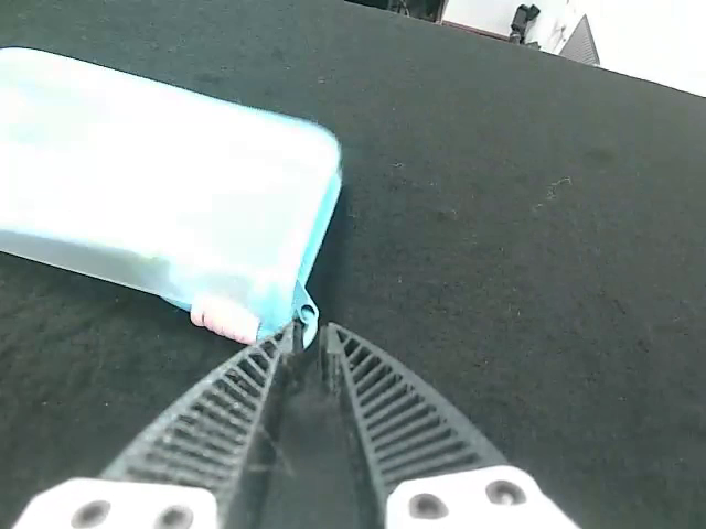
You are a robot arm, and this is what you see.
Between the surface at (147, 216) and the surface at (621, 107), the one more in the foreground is the surface at (147, 216).
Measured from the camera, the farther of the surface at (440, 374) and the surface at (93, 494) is the surface at (440, 374).
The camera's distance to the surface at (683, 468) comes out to 21.5cm.
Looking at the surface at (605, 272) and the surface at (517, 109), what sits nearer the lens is the surface at (605, 272).
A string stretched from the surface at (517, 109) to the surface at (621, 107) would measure 7.6cm.
